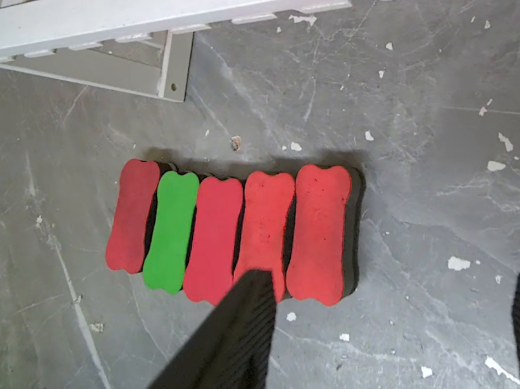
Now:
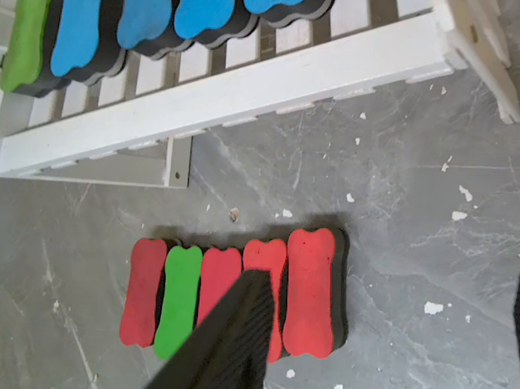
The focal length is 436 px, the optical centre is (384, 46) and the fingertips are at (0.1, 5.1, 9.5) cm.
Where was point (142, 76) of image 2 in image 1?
out of view
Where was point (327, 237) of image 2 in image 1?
[342, 177]
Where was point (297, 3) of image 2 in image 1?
out of view
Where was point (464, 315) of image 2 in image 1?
[494, 275]
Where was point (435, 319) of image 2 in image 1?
[459, 276]
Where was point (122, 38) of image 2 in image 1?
out of view
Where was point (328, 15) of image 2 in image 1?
out of view
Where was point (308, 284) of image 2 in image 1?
[318, 226]
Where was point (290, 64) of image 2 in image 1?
out of view
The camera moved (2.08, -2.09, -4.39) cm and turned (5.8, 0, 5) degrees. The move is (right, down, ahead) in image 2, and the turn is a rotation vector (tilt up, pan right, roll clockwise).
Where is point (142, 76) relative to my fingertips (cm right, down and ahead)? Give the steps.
In image 1: out of view, so can't triangulate
Depth by eye ≈ 24.1 cm
Right of the camera = (x - centre x) · depth / focal length = (142 - 384) · 24.1 / 436 = -13.4 cm
Down from the camera = (y - centre y) · depth / focal length = (76 - 46) · 24.1 / 436 = 1.7 cm
From the fingertips = (right, down, depth) - fingertips = (-13.4, 1.7, 24.1) - (0.1, 5.1, 9.5) = (-13.5, -3.4, 14.6) cm
Would the fingertips close on that exact spot? no
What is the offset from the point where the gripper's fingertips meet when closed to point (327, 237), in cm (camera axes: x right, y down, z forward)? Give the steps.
In image 1: (342, 177)
Lens distortion: small
With the camera's turn undone = (342, 177) rotated by (-5.8, 0, -5) degrees = (354, 230)
Shift in x = 354 - 327 = 27 px
Pixels from centre = 354 - 384 = -30 px
Depth = (focal length · move right - pixels from centre · move ahead) / shift = (436 · 2.08 - (-30) · (-4.39)) / 27 = (906.88 - 131.7) / 27 = 775.18 / 27 = 28.7 cm
Right of the camera ≈ -3.8 cm
Down from the camera ≈ 11.8 cm
From the fingertips = (right, down, depth) - fingertips = (-3.8, 11.8, 28.7) - (0.1, 5.1, 9.5) = (-3.9, 6.7, 19.2) cm
Would the fingertips close on that exact spot? no
